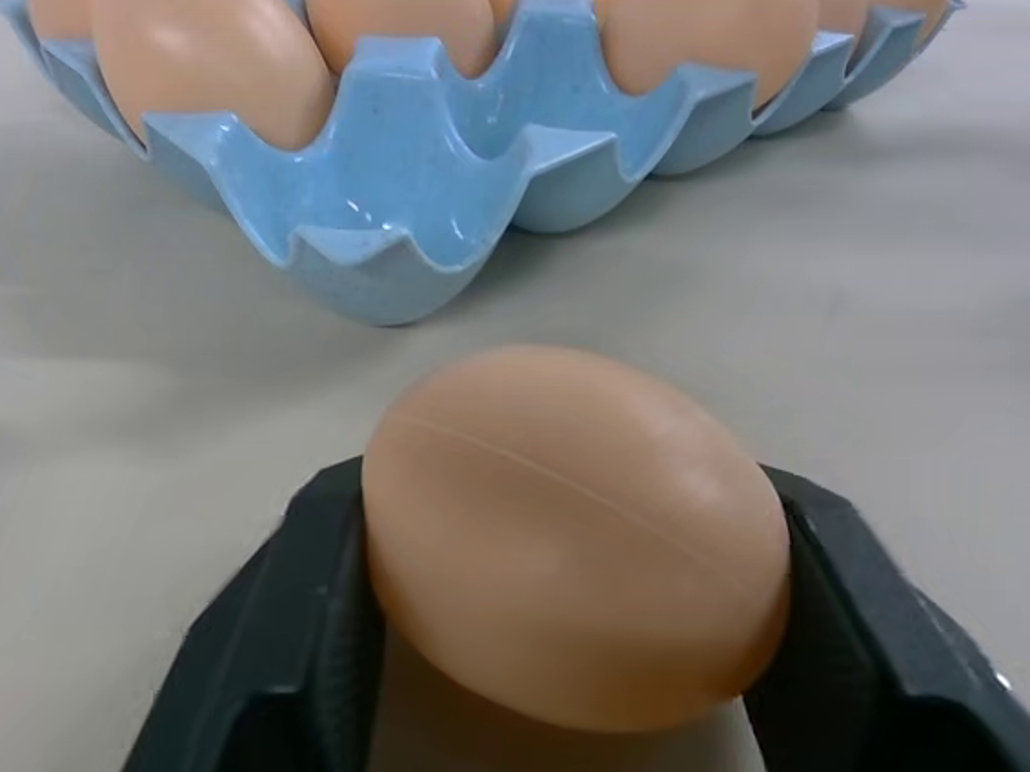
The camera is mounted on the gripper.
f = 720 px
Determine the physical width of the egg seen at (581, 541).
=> about 4.3 cm
